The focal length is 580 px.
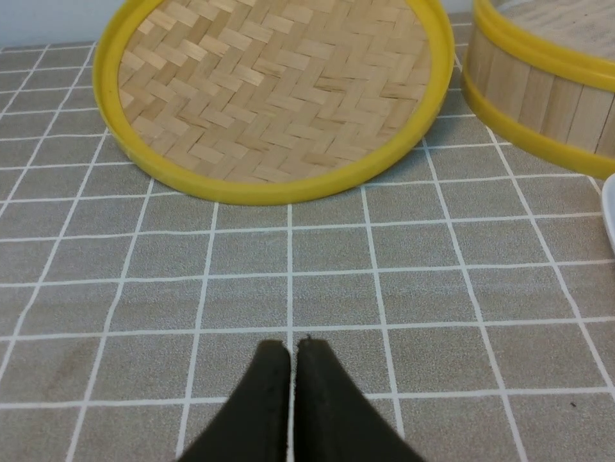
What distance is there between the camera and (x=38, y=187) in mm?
369

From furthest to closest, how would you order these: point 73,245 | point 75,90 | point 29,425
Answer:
point 75,90
point 73,245
point 29,425

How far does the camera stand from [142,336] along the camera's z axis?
28.0cm

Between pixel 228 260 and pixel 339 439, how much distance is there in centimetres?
24.4

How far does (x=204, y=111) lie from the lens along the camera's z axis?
1.298ft

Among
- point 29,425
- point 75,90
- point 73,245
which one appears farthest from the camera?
point 75,90

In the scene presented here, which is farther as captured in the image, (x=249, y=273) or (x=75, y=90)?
(x=75, y=90)

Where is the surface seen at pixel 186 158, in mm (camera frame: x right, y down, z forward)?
(-78, -47, 372)

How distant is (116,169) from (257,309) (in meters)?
0.16

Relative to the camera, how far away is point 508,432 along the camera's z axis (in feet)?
0.80

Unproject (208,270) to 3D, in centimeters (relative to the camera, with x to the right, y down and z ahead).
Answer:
(-5.4, 2.1, 31.2)

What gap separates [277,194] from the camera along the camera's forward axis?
1.135ft

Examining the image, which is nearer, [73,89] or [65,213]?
[65,213]

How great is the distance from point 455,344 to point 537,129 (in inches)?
6.58

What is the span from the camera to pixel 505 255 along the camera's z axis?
0.32 m

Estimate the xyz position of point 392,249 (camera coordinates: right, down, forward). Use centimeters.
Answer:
(4.7, 1.0, 32.3)

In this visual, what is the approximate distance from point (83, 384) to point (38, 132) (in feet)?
0.76

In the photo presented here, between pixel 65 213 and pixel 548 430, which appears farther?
pixel 65 213

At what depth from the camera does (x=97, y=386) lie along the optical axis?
0.849ft

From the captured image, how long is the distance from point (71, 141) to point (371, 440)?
0.39 meters

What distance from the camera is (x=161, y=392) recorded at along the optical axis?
0.26 m

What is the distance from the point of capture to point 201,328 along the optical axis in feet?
0.93

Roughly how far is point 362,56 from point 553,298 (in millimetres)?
209
